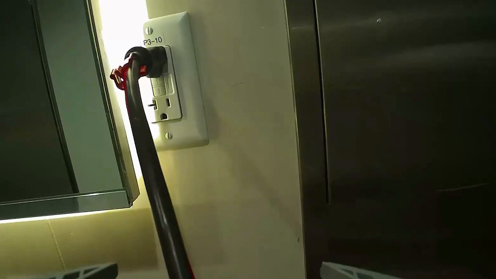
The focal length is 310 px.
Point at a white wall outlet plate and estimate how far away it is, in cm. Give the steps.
Pixel: (172, 96)
Opposite edges: (158, 17), (180, 148)
Apparent span = sqrt((180 - 158)^2 + (148 - 17)^2) = 133 px
True span ≈ 12.1 cm
Distance from the camera = focal length * true span / apparent span = 310 * 12.1 / 133 = 28.2 cm
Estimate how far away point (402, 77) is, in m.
0.27
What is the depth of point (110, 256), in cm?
35.0
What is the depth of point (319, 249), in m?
0.33
